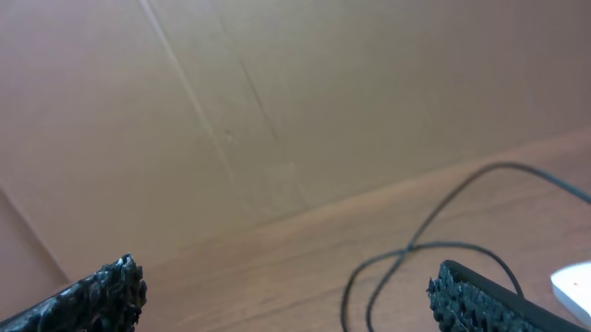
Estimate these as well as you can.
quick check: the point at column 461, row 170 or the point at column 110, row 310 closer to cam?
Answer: The point at column 110, row 310.
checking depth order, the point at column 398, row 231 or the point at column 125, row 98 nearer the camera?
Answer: The point at column 398, row 231.
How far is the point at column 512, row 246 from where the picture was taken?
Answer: 36.7 centimetres.
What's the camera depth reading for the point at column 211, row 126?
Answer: 67.0 centimetres.
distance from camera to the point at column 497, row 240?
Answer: 38.5 centimetres.
